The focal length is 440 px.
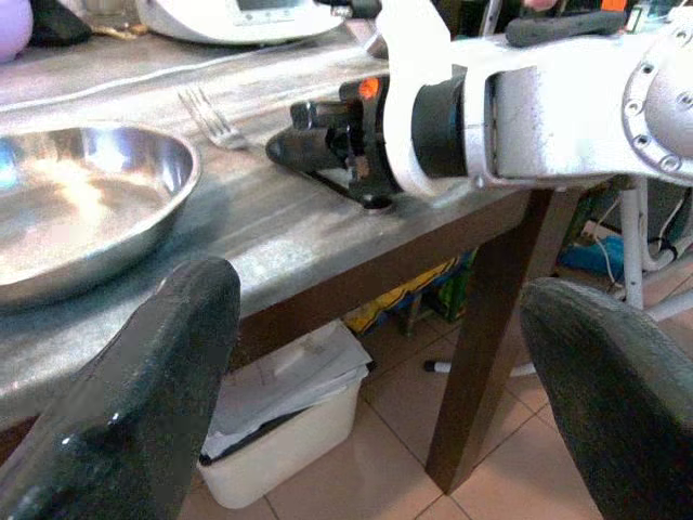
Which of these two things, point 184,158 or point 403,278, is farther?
point 403,278

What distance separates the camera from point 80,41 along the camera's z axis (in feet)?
1.904

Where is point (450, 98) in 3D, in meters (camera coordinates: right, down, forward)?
(0.043, -0.071, 0.195)

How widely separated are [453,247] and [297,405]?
494 mm

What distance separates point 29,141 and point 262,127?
156 mm

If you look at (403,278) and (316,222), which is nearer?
(316,222)

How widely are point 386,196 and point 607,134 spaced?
116mm

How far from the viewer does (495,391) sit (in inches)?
25.07

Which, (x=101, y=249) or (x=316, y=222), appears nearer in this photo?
(x=101, y=249)

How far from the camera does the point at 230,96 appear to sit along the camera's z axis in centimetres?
40.8

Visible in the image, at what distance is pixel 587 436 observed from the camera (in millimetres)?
78

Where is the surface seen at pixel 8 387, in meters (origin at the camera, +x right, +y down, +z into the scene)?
(-0.125, 0.047, 0.158)

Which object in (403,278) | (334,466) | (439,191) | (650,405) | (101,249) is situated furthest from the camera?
(334,466)

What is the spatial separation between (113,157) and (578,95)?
0.813 ft

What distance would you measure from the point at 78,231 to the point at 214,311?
0.620 ft

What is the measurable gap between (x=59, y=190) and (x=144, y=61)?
33.5cm

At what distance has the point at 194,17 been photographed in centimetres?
49.8

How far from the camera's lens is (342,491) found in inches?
32.60

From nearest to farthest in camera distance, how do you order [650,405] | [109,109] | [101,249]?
[650,405]
[101,249]
[109,109]

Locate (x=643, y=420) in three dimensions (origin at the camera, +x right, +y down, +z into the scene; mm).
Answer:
(42, 24, 63)

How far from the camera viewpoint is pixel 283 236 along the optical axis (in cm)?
23.1

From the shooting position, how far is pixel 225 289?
0.090 m

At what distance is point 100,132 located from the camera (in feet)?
0.856
